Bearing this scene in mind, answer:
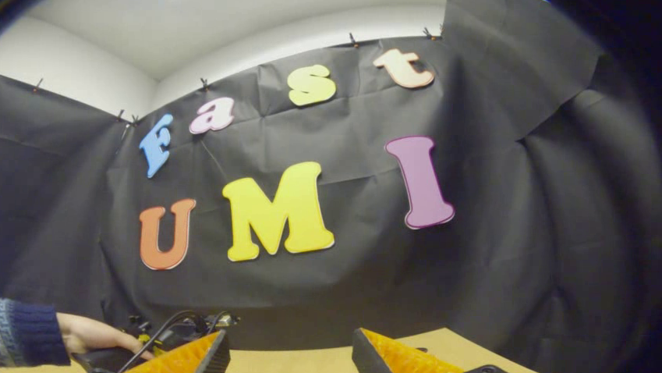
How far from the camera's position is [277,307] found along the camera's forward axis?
2.171ft

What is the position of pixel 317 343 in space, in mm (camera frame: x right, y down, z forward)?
(-22, 538, 626)

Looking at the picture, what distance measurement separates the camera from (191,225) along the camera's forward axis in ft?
2.77

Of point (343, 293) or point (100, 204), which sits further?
point (100, 204)

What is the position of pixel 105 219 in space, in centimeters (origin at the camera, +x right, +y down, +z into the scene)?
(-118.5, 14.7, 92.2)

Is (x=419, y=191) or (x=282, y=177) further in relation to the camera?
(x=282, y=177)

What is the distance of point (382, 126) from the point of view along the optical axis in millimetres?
849

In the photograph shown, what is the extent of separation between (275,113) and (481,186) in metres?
0.83

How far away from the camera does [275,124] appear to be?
972mm

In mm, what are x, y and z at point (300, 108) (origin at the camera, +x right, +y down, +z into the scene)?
(-114, -372, 992)

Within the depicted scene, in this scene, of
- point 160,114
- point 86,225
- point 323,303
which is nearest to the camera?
point 323,303

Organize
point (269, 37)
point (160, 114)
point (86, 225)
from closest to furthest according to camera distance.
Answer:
1. point (86, 225)
2. point (160, 114)
3. point (269, 37)

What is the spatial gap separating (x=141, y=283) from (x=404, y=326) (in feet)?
3.46

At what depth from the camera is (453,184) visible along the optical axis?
0.68 meters

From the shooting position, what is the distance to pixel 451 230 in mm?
646

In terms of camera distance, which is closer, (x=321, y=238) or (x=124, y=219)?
(x=321, y=238)

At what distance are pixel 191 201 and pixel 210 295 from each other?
0.43 metres

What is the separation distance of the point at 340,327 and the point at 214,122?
1.10 m

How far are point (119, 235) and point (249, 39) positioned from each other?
2039 mm

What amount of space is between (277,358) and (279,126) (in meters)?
0.94

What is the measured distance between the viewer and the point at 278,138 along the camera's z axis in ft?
3.07

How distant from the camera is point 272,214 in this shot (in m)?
0.80

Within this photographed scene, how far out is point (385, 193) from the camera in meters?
0.73
